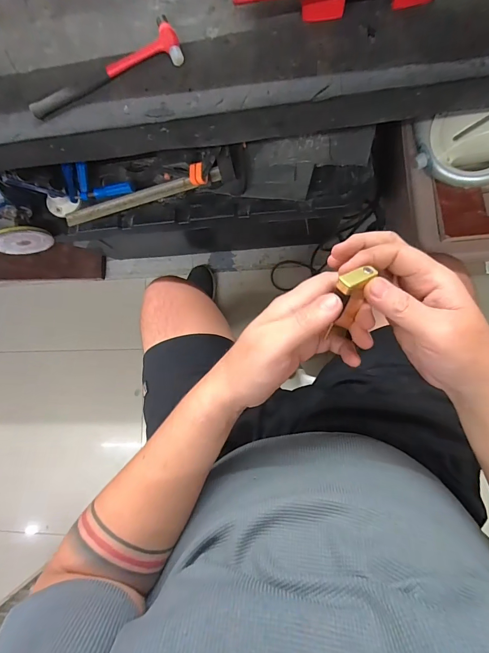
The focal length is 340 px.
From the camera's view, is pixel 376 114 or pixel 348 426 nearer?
pixel 376 114

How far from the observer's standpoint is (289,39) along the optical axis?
13.66 inches

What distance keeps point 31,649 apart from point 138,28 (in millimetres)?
576

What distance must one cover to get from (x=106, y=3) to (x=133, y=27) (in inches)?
1.89

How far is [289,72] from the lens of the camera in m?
0.342

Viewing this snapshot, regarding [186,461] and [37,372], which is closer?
[186,461]

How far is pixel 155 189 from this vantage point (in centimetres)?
74.2

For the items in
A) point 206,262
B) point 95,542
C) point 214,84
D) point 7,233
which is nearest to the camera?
point 95,542

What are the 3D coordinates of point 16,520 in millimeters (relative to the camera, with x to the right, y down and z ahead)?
(-851, 722, 1255)

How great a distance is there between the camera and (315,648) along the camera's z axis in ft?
0.655

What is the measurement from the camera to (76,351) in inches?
53.10

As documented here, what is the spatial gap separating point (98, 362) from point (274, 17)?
4.271ft

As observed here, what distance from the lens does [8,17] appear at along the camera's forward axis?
1.342ft

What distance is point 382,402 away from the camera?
464mm

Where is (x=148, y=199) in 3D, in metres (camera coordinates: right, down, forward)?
(-0.214, -0.283, 0.752)

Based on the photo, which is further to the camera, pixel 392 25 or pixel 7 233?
pixel 7 233

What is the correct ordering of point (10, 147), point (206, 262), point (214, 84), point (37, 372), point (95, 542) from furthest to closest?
point (37, 372)
point (206, 262)
point (10, 147)
point (214, 84)
point (95, 542)

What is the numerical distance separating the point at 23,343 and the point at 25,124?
1084 mm

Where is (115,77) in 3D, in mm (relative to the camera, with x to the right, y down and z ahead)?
(-142, -275, 371)

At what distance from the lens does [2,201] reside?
72.6 centimetres

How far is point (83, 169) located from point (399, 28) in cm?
70.2

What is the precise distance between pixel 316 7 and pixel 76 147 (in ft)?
1.025

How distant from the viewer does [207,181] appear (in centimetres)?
70.9
